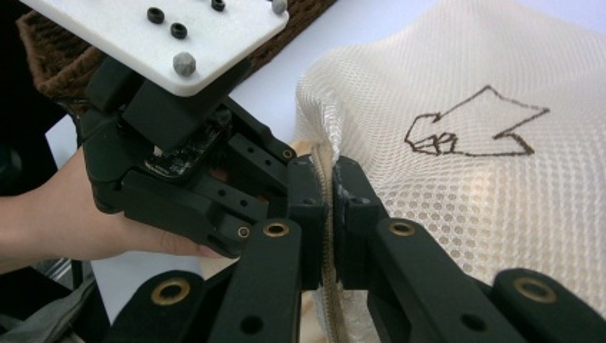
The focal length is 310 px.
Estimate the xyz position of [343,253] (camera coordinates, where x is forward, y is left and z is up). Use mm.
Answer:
(81, -11, -21)

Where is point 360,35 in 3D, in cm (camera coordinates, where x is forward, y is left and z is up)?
(34.1, -6.4, 15.0)

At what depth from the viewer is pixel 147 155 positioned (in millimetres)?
126

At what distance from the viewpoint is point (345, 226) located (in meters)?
0.08

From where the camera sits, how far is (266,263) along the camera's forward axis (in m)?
0.06

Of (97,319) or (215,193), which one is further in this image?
(97,319)

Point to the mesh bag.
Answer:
[463,215]

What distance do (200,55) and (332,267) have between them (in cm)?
7.4

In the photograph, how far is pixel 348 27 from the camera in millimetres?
356

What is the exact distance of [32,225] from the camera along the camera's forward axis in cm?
17.5

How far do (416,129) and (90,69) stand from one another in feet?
0.93

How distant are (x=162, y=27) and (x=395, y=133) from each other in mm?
167

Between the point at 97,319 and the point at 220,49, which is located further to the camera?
the point at 97,319

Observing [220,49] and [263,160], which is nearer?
[220,49]

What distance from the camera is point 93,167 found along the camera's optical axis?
119 mm

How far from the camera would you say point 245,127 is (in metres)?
0.16

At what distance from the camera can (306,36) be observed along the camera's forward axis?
1.234 ft

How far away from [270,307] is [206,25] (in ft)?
0.29
